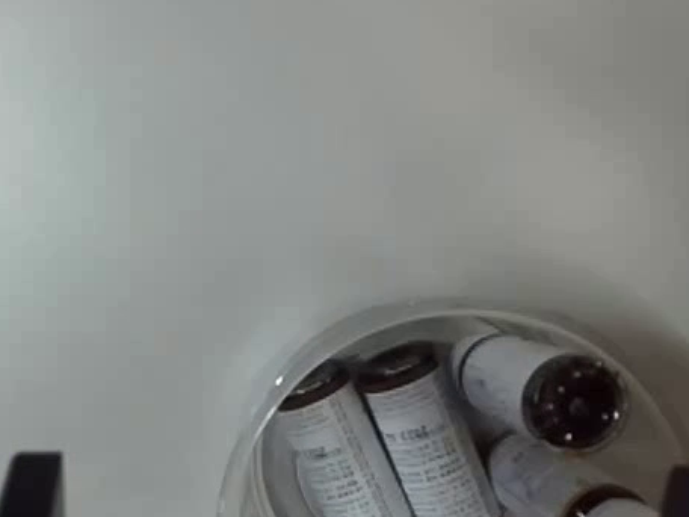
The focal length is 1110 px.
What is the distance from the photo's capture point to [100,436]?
34.1 centimetres

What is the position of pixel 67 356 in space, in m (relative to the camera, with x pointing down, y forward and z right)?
(0.030, 0.337, -0.086)

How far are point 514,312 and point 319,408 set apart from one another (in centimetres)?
7.0

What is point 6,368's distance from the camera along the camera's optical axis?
0.335 metres

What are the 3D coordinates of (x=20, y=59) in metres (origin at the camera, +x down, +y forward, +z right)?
(-0.060, 0.327, -0.096)

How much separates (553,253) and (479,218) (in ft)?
0.082

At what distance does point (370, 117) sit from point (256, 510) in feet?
0.410

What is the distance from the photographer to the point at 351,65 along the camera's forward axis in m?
0.339

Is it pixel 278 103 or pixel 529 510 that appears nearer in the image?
pixel 529 510

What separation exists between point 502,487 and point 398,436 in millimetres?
33

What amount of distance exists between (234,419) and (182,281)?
4.7 cm

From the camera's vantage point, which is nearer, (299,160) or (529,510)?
(529,510)

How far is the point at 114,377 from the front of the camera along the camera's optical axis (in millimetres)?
340

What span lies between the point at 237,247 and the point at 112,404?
6.3cm

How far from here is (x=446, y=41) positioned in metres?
0.341

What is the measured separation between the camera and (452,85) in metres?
0.343

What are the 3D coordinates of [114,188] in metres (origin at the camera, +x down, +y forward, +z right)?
(-0.022, 0.334, -0.070)

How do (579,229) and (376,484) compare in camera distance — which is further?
(579,229)

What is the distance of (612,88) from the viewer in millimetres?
348

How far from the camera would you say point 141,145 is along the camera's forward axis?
0.333 meters

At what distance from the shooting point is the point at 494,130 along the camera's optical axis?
345 mm
